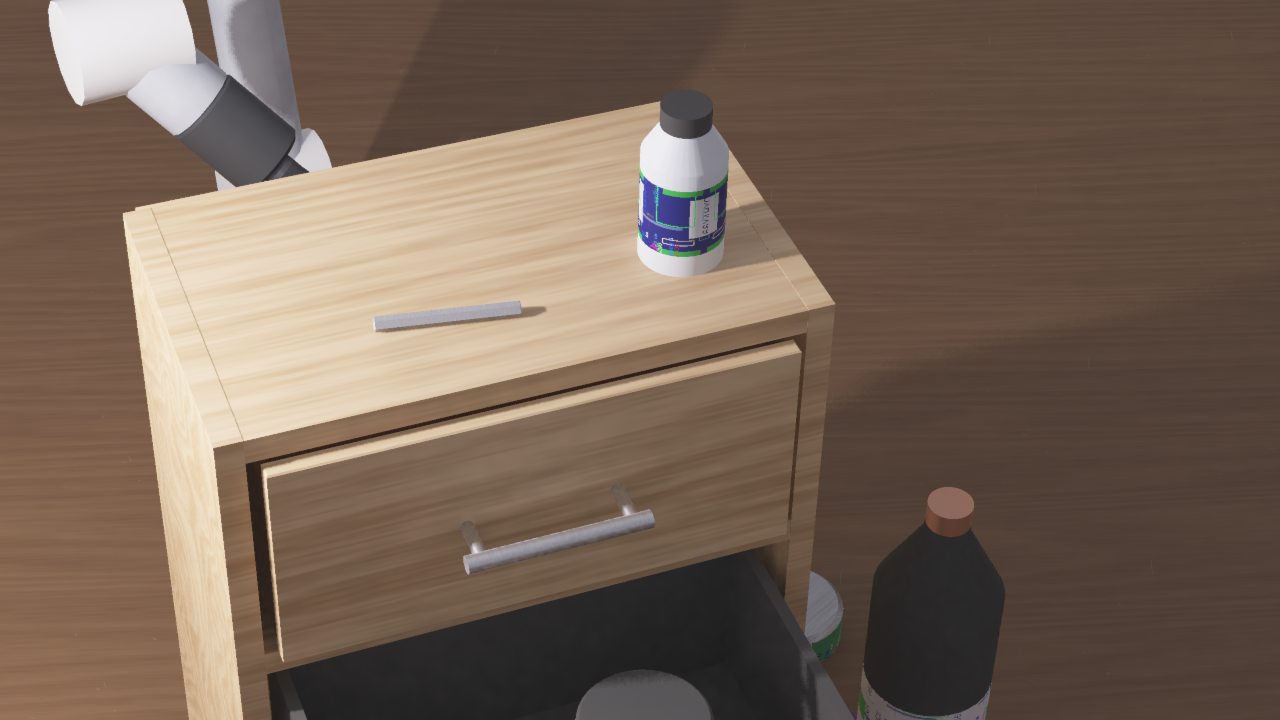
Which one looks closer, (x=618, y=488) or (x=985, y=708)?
(x=618, y=488)

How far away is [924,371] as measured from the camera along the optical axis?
226.9 centimetres

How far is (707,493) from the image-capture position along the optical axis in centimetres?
155.8

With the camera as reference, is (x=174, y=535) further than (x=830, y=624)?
No

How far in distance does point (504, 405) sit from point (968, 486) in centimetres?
59.6

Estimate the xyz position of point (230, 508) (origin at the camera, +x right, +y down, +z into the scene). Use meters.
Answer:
(-0.225, 0.081, 1.441)

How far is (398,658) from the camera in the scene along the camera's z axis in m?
1.632

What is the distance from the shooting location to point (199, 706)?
5.805 feet

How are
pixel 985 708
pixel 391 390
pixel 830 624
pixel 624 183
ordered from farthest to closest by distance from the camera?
pixel 830 624, pixel 985 708, pixel 624 183, pixel 391 390

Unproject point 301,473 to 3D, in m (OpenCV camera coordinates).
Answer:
(-0.184, 0.062, 1.429)

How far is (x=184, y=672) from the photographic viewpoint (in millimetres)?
1814

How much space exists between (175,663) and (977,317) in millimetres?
780

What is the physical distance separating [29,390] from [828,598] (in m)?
0.712

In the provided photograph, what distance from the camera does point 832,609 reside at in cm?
200.2

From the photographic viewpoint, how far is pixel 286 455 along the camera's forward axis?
164.8 cm

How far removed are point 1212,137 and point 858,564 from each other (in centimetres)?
70.3

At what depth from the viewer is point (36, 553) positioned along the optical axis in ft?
6.811
